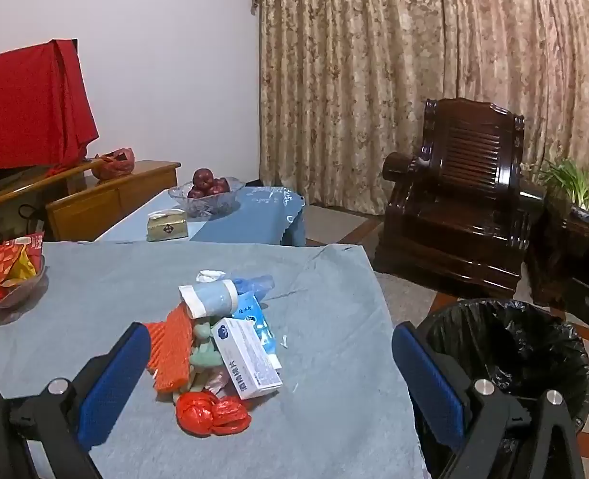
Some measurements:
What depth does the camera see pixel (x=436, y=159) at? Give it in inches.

67.4 in

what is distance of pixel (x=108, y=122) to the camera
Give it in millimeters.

1491 mm

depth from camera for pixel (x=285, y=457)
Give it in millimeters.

263 mm

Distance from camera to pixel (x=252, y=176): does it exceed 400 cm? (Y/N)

N

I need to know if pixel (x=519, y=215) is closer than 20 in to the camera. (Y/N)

N

